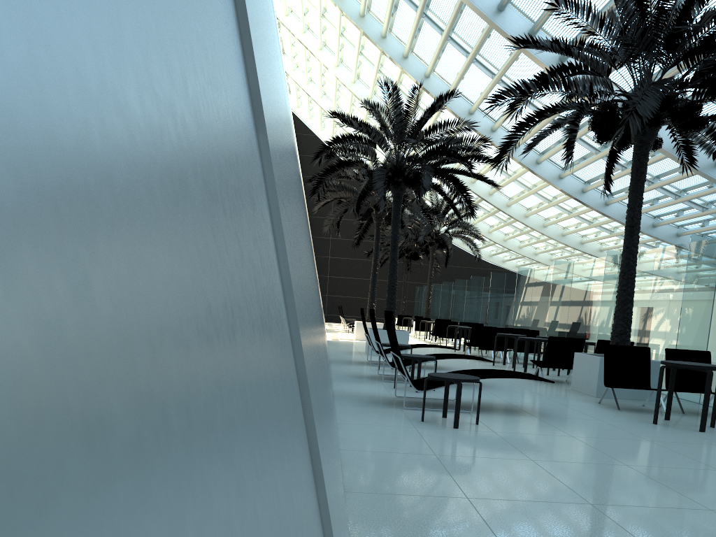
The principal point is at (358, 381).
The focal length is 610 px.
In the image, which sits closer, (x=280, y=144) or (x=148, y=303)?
(x=148, y=303)

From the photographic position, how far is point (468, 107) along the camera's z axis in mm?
20762

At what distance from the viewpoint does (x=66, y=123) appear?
0.67ft

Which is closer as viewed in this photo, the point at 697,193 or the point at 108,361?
the point at 108,361

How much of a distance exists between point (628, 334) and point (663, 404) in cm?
187

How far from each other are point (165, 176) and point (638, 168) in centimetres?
1108

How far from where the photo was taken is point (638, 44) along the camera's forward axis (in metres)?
8.55

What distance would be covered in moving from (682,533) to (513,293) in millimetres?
16980

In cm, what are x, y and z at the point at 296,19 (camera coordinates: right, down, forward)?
(-262, -1531, 2578)

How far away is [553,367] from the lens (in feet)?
37.6

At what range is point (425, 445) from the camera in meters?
5.39

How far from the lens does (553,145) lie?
20.1m

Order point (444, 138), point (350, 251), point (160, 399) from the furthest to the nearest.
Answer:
point (350, 251) > point (444, 138) > point (160, 399)

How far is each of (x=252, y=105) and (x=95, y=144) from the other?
1053 millimetres

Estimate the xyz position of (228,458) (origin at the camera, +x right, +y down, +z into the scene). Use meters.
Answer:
(-0.08, 0.05, 0.39)

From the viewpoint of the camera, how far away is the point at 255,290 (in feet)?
2.35

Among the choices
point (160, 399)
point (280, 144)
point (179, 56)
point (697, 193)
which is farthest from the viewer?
point (697, 193)

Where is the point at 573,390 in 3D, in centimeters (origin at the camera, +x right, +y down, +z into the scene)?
(372, 15, 1050)

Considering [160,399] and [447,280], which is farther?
[447,280]

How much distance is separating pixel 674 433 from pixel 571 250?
2683cm

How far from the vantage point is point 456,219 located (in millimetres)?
27755

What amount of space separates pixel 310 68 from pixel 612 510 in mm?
31472

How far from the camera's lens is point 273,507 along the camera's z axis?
1.89 ft
